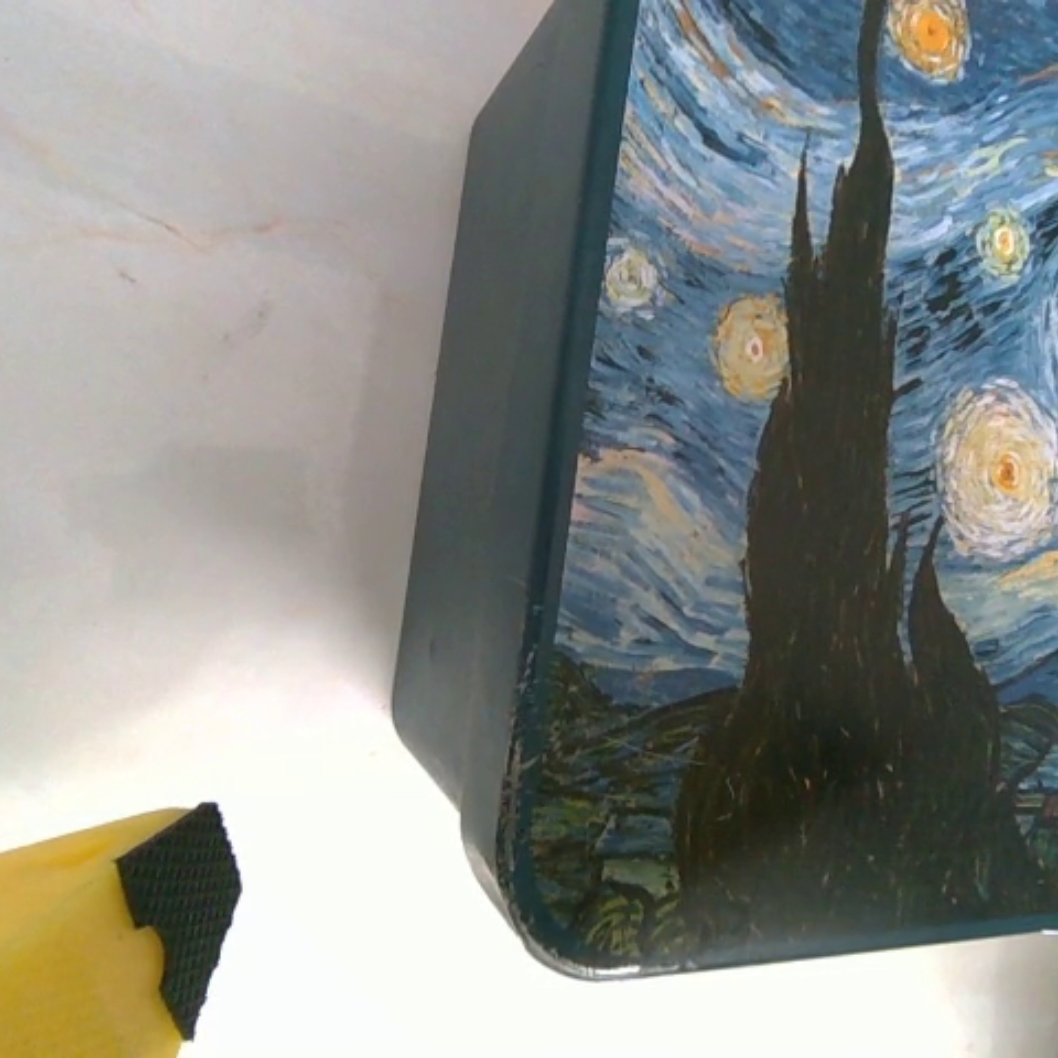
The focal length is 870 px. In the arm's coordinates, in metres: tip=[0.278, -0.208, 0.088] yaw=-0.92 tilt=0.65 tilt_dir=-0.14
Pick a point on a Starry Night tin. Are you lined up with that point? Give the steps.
Starry Night tin: pixel (882, 508)
Spot straight below the gripper: (655, 850)
Gap right in the image ≈ 0.029 m
Gap up in the image ≈ 0.036 m
Image right, in the arm's axes = (cos(yaw), sin(yaw)) = (cos(-0.92), sin(-0.92)) = (0.606, -0.796)
Image up, in the arm's axes = (-sin(yaw), cos(yaw)) = (0.796, 0.606)
Move = gap right × image right + gap up × image up = 0.029 × (0.606, -0.796) + 0.036 × (0.796, 0.606) = (0.046, -0.001) m
Goal = tip + move = (0.278, -0.208) + (0.046, -0.001) = (0.324, -0.209) m
Distance to move = √(0.046² + (-0.001)²) = 0.046 m
Lined up (within 0.02 m)? 0.046 ≥ 0.02, so no
